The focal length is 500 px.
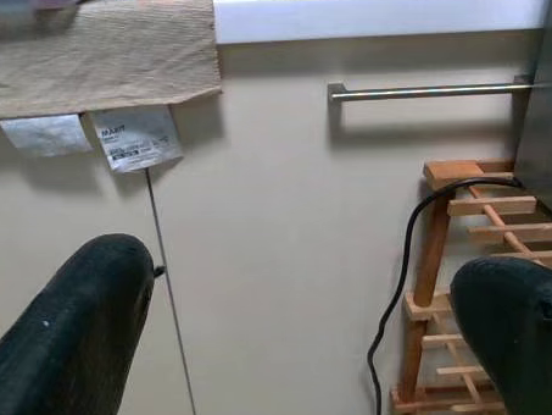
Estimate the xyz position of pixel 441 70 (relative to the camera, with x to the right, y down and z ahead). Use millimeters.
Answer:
(155, -127, 459)

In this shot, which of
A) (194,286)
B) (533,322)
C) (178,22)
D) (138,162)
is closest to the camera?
(533,322)

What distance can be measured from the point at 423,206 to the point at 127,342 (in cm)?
44.5

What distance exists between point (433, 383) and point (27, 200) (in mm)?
538

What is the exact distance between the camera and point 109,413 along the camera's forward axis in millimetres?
81

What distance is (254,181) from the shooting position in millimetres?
502

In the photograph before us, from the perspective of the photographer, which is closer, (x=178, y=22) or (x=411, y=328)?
(x=178, y=22)

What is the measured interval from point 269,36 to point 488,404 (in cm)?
40.1

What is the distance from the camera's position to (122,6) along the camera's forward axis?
0.40 meters

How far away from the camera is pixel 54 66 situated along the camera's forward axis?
412 mm

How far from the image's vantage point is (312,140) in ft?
1.59

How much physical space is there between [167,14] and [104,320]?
0.37 meters

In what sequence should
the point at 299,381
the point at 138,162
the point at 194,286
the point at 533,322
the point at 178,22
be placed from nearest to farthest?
1. the point at 533,322
2. the point at 178,22
3. the point at 138,162
4. the point at 194,286
5. the point at 299,381

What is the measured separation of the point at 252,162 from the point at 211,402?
37.3 centimetres

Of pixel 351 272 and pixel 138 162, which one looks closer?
pixel 138 162

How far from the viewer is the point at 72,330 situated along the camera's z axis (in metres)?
0.07

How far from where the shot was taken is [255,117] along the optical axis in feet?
1.54

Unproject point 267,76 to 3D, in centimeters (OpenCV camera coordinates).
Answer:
(-0.8, -12.0, 45.3)

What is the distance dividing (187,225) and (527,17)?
37.6 cm

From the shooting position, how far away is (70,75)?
0.42m

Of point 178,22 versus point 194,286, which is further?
point 194,286

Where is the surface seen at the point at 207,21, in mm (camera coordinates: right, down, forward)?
(-56, -152, 404)

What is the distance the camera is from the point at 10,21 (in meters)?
0.39
